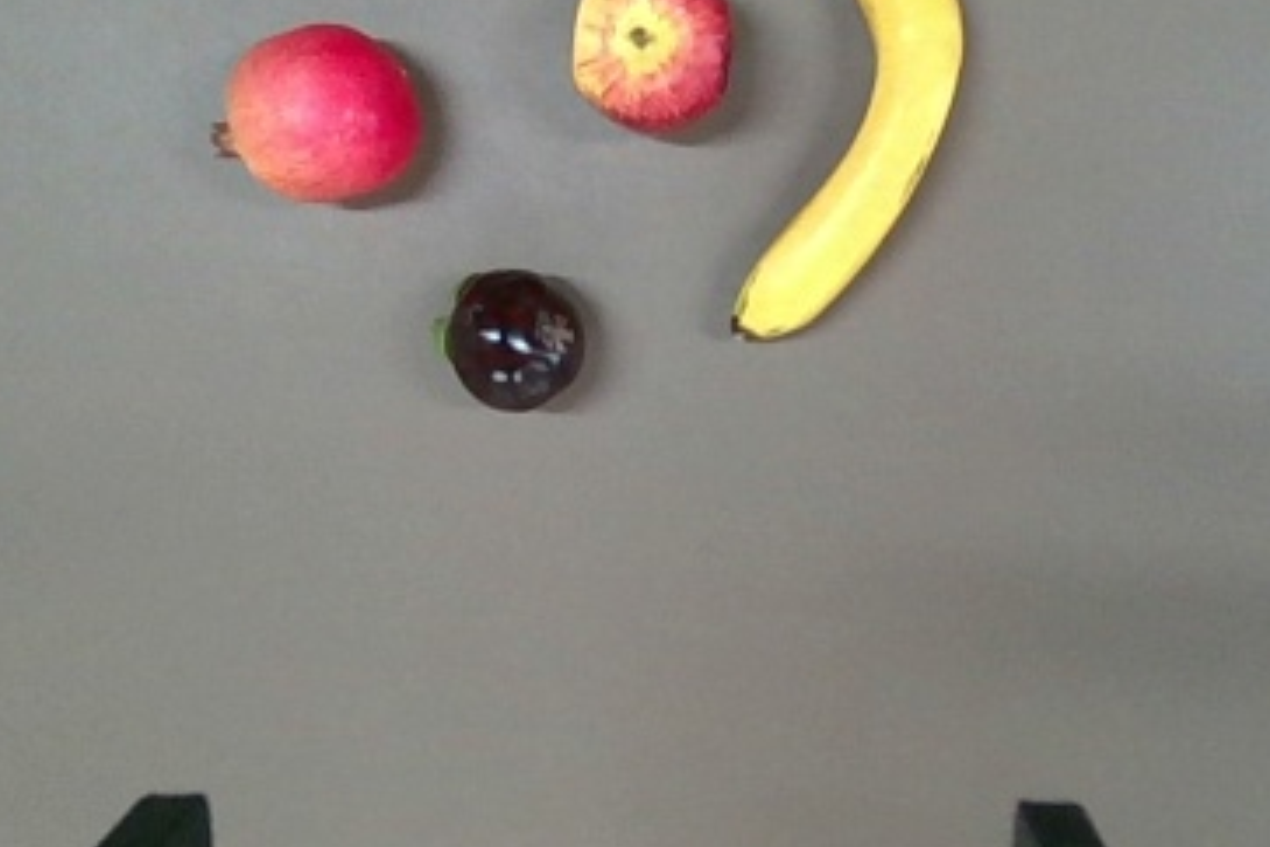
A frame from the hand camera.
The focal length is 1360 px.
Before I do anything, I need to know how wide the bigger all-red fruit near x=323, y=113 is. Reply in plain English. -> For the bigger all-red fruit near x=323, y=113, the width is 3.0 in.
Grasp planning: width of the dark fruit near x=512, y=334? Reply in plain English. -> Side to side, the width of the dark fruit near x=512, y=334 is about 2.4 in.
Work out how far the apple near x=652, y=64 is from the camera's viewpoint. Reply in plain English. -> The distance between the lens and the apple near x=652, y=64 is 21.2 in.
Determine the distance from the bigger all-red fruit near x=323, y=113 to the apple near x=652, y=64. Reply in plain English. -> The distance of the bigger all-red fruit near x=323, y=113 from the apple near x=652, y=64 is about 5.3 in.
